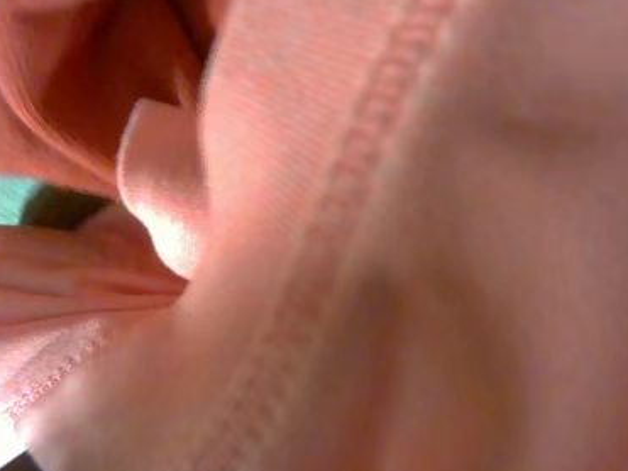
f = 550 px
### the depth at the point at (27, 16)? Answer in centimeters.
approx. 6.2 centimeters

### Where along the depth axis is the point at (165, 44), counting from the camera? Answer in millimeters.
approx. 75 millimeters

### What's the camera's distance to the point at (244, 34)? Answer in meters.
approx. 0.074 meters

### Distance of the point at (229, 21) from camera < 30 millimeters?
nope

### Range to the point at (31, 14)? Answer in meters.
approx. 0.062 meters

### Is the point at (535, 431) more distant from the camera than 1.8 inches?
yep

